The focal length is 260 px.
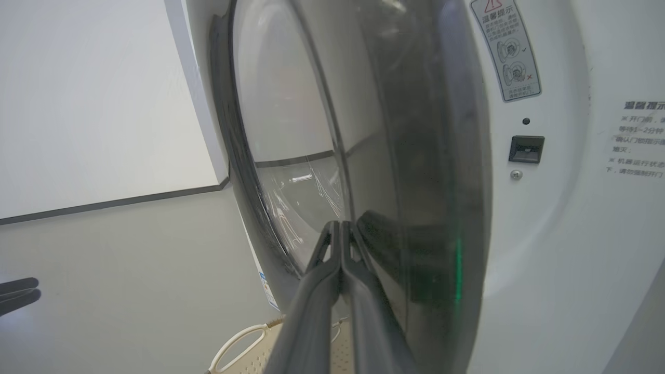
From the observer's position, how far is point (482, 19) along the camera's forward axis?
166mm

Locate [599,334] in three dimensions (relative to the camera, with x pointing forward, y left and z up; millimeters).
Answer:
(171, -192, -107)

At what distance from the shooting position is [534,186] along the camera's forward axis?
18.1 centimetres

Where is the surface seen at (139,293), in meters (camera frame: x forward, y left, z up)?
(0.739, 0.569, -0.322)

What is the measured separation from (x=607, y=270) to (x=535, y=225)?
0.05m

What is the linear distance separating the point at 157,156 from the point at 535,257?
1579 millimetres

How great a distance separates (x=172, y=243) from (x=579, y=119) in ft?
3.82

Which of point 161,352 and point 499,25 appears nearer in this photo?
point 499,25

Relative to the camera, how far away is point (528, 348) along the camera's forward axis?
0.21m

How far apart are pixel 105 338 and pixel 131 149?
1024 millimetres

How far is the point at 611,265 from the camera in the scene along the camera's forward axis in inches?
6.06

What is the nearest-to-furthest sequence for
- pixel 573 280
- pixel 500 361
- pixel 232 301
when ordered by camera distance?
pixel 573 280, pixel 500 361, pixel 232 301

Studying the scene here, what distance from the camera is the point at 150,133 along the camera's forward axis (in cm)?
129.3

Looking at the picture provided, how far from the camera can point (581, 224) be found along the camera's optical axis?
15.9cm

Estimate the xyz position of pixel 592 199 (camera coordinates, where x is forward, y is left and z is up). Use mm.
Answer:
(151, -160, -8)

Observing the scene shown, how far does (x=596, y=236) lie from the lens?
0.508 ft

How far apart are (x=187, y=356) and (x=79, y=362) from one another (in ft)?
0.88

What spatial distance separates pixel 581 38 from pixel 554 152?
6.9cm

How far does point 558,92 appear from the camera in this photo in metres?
0.15

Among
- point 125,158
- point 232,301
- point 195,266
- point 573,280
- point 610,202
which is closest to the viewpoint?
point 610,202

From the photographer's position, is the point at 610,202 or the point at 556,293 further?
the point at 556,293

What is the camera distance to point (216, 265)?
2.705 feet

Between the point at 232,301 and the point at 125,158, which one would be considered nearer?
the point at 232,301
